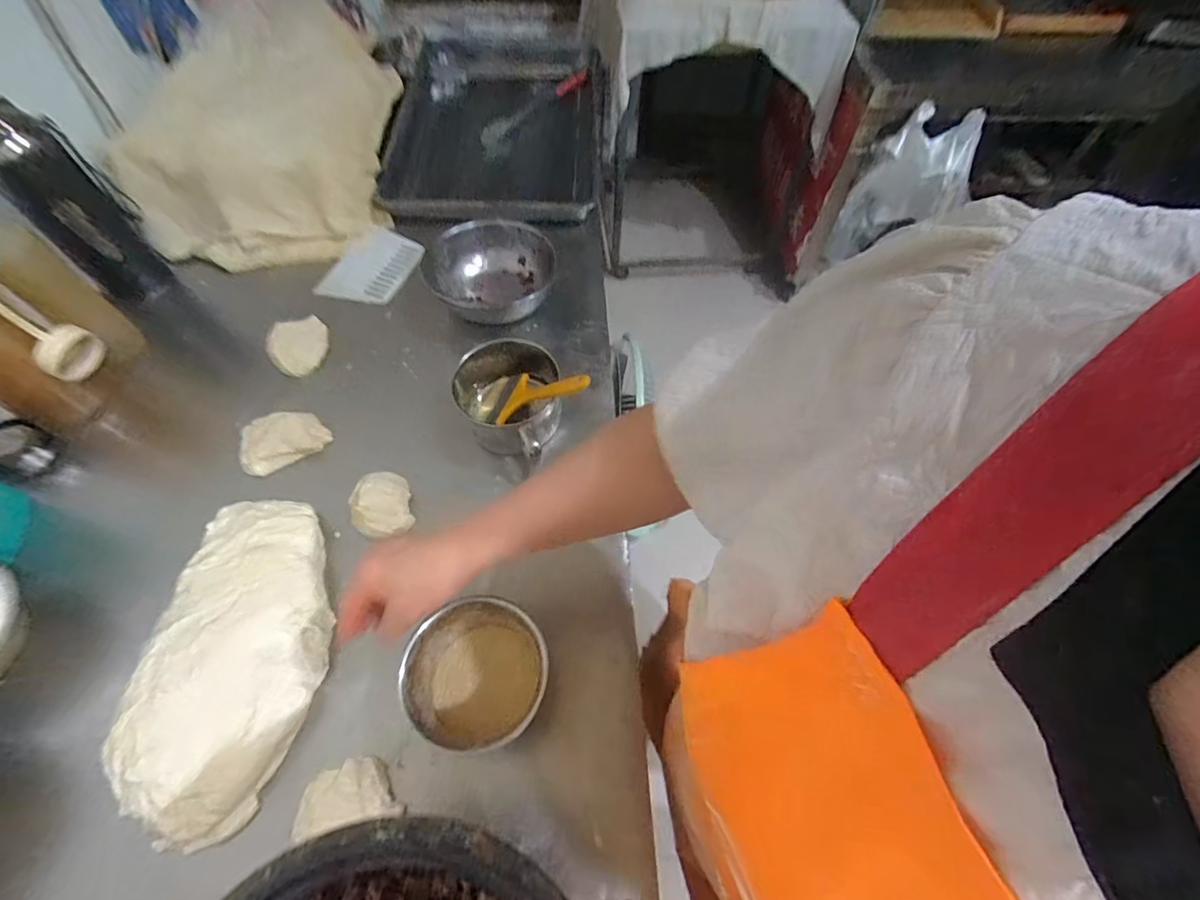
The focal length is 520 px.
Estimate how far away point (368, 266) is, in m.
0.76
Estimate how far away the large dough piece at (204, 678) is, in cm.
52.6
